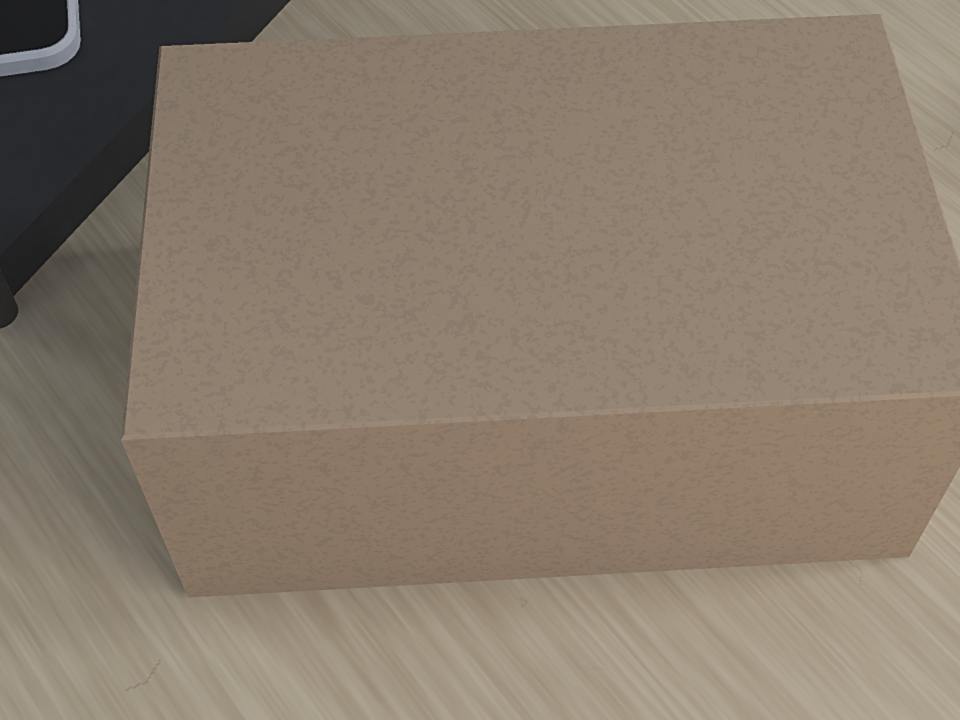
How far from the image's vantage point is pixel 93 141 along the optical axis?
0.41 m

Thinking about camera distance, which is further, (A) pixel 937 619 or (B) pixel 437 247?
(A) pixel 937 619

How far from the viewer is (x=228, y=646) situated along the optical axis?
0.34m

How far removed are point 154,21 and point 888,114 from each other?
23.2 centimetres

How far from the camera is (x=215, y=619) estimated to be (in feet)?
1.15

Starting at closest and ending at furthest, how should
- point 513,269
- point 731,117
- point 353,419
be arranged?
point 353,419, point 513,269, point 731,117

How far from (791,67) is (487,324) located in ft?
0.35

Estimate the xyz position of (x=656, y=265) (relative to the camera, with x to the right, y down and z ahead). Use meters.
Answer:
(0.039, -0.021, 0.311)

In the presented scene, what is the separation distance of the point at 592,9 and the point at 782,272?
7.50 inches

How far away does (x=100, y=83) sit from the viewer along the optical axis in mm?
428

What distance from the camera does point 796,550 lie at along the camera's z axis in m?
0.35

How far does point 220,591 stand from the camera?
350mm

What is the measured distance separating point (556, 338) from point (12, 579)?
0.516ft

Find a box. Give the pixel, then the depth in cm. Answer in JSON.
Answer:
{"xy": [540, 306], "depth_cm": 30.5}

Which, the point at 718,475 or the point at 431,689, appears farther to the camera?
the point at 431,689

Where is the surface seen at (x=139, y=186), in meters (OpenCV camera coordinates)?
(-0.104, -0.053, 0.428)

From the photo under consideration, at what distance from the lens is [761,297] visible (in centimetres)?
30.6

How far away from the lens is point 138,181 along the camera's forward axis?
429mm
